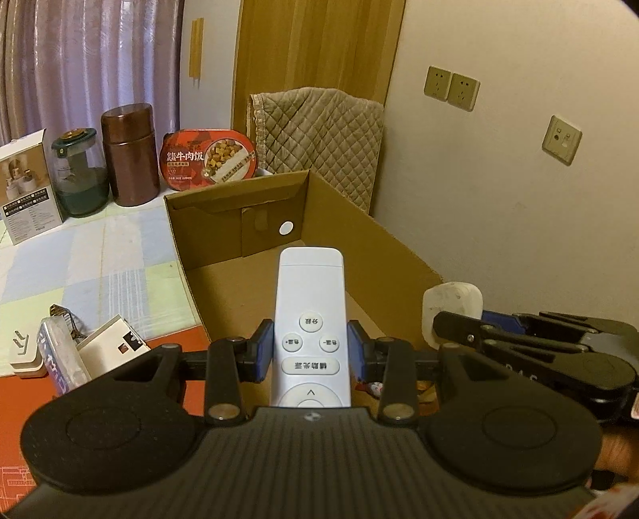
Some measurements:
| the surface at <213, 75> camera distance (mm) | 712 |
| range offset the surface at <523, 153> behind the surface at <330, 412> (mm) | 501 |
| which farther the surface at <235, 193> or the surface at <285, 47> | surface at <285, 47> |
